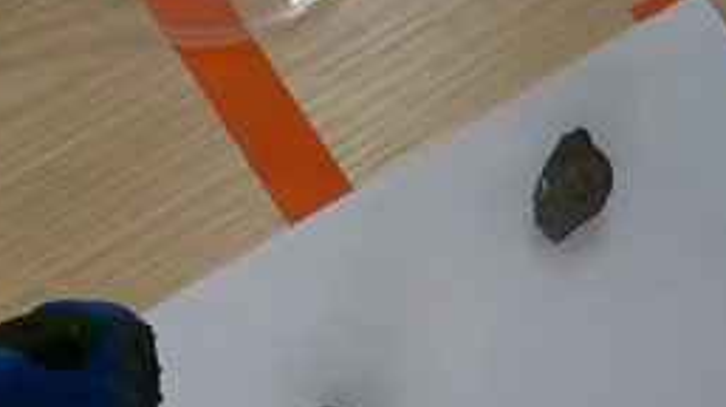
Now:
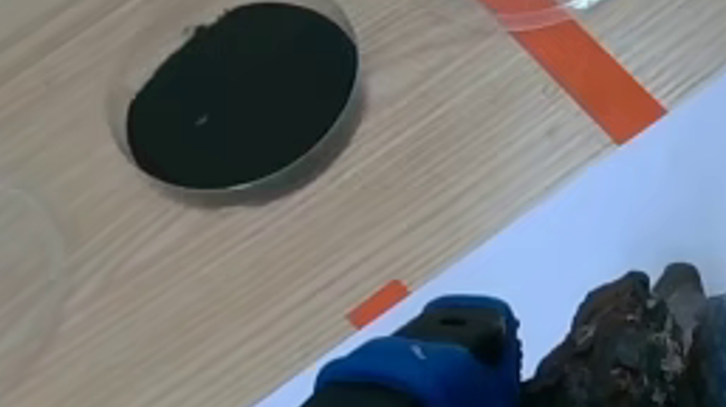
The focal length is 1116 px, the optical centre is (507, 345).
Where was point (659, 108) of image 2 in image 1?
[343, 183]
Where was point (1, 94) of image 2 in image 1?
out of view
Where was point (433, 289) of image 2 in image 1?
hidden
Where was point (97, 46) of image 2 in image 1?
out of view
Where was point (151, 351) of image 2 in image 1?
out of view
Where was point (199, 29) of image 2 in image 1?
out of view
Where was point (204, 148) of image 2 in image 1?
out of view
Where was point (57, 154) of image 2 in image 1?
out of view
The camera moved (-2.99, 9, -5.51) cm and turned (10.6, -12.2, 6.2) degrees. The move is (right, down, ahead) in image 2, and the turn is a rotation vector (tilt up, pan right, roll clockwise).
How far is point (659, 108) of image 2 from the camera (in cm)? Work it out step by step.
Match in image 1: (343, 183)
Lens distortion: small
Without the rotation = (343, 183) rotated by (-10.6, 12.2, -6.2) degrees = (577, 397)
Shift in y = 397 - 108 = 289 px
Pixels from centre = 397 - 345 = 52 px
Depth = (focal length * move down - pixels from centre * move ahead) / shift = (1116 * 9 - 52 * (-5.51)) / 289 = (10044 - (-286.52)) / 289 = 10330.52 / 289 = 35.7 cm
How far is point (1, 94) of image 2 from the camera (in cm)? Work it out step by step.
Match in image 1: out of view, so can't triangulate
Estimated depth: about 39.8 cm
